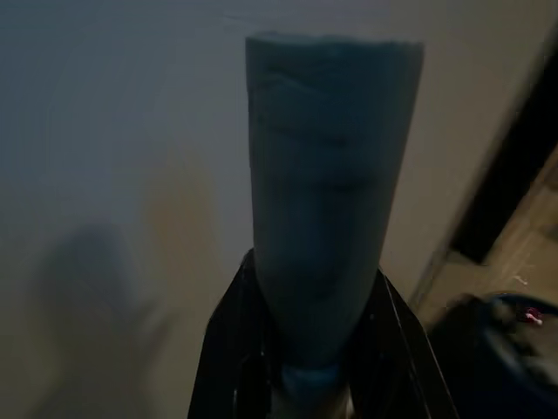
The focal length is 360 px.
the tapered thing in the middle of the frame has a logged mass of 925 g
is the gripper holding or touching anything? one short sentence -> It seems to be holding a pale blue-grey, tapered cylindrical object.
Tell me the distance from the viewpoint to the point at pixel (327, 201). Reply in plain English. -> Roughly 5.5 cm.
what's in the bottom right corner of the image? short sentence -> It looks like a dark, round-rimmed container with a small pinkish-red spot near it.
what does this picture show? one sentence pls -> A dim, blurry close-up of a pale blue-grey tapered object between dark gripper fingers, with a plain wall behind and a dark round-rimmed item at the lower right.
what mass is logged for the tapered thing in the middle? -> 925 g
